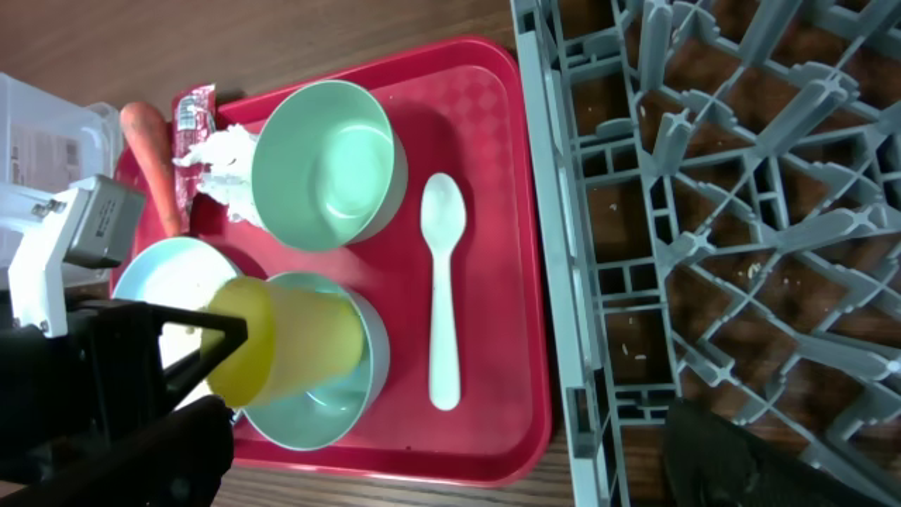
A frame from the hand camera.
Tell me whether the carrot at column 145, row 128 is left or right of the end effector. The answer is left.
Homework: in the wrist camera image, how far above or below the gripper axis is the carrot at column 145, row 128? Shift 0.5 cm up to line up.
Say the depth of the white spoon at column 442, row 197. Estimated at 31.6 cm.
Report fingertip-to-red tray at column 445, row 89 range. 28.7 cm from the fingertips.
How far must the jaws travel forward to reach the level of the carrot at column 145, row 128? 32.9 cm forward.
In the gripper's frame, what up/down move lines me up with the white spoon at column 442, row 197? It's 2.6 cm down in the gripper's frame.
